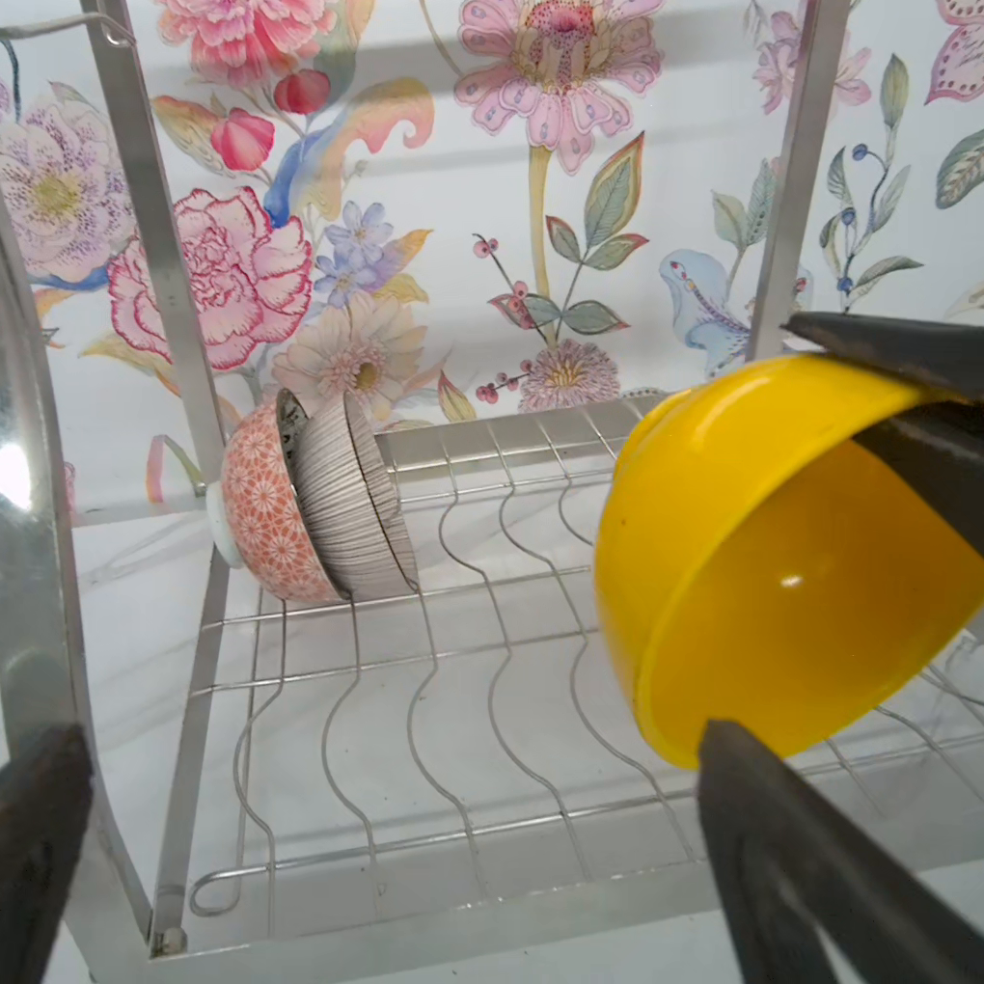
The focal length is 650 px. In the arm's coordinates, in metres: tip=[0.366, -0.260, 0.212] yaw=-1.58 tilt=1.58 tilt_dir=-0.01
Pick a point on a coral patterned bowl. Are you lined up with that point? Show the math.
Coral patterned bowl: at (271, 504)
Where the gripper would land if lowered vertically: below the image
Gap right in the image ≈ -0.066 m
Gap up in the image ≈ 0.196 m
Image right, in the arm's axes = (cos(yaw), sin(yaw)) = (cos(-1.58), sin(-1.58)) = (-0.009, -1.000)
Image up, in the arm's axes = (-sin(yaw), cos(yaw)) = (1.000, -0.009)
Move = gap right × image right + gap up × image up = -0.066 × (-0.009, -1.000) + 0.196 × (1.000, -0.009) = (0.197, 0.064) m
New position = tip + move = (0.366, -0.260) + (0.197, 0.064) = (0.563, -0.196) m
Length of the move = √(0.197² + 0.064²) = 0.207 m
Lined up (within 0.02 m)? 0.207 ≥ 0.02, so no
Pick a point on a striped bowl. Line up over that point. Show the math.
Striped bowl: at (360, 504)
Where the gripper would land if lowered vertically: below the image
Gap right in the image ≈ -0.023 m
Gap up in the image ≈ 0.195 m
Image right, in the arm's axes = (cos(yaw), sin(yaw)) = (cos(-1.58), sin(-1.58)) = (-0.009, -1.000)
Image up, in the arm's axes = (-sin(yaw), cos(yaw)) = (1.000, -0.009)
Move = gap right × image right + gap up × image up = -0.023 × (-0.009, -1.000) + 0.195 × (1.000, -0.009) = (0.195, 0.021) m
New position = tip + move = (0.366, -0.260) + (0.195, 0.021) = (0.561, -0.239) m
Length of the move = √(0.195² + 0.021²) = 0.196 m
Already lined up (within 0.02 m)? 0.196 ≥ 0.02, so no
